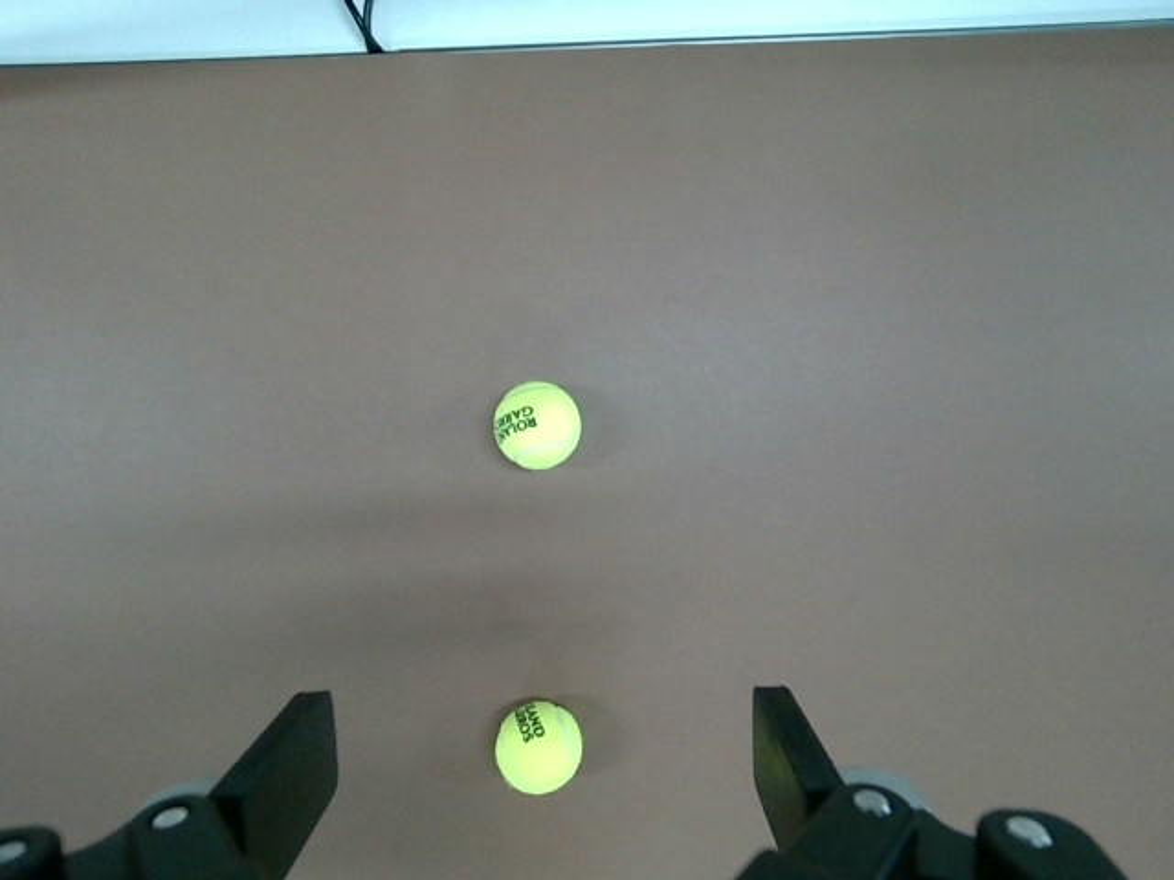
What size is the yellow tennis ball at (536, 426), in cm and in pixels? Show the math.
Physical size ≈ 6.5 cm
Edges: (507, 456), (568, 395)
Apparent size = sqrt((568 - 507)^2 + (456 - 395)^2) = 86 px
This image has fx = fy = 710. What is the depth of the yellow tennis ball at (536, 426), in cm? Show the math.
Depth = focal length * physical size / apparent size = 710 * 6.5 / 86 = 53.7 cm
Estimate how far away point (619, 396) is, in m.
0.584
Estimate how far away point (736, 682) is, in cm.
58.9
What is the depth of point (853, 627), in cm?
58.9
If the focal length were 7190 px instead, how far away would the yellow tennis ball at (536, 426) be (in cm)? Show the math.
Depth = focal length * physical size / apparent size = 7190 * 6.5 / 86 = 543.4 cm
